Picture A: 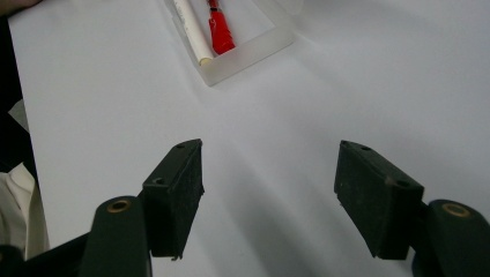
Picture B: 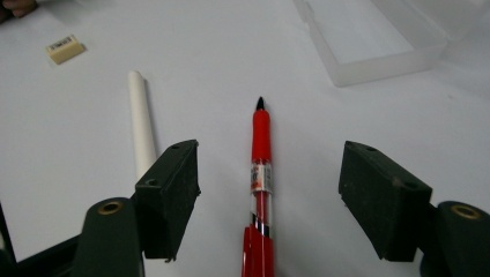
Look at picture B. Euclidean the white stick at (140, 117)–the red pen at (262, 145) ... 100mm
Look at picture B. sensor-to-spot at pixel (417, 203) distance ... 65mm
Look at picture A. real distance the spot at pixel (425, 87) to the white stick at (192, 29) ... 167mm
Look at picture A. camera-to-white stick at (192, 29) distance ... 202mm
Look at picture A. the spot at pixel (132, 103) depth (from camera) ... 195mm
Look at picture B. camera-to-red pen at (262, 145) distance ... 152mm
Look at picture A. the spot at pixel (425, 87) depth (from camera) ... 134mm
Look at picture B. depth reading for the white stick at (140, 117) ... 191mm
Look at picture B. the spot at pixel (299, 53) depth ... 212mm
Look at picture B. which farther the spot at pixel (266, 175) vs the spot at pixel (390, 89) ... The spot at pixel (390, 89)
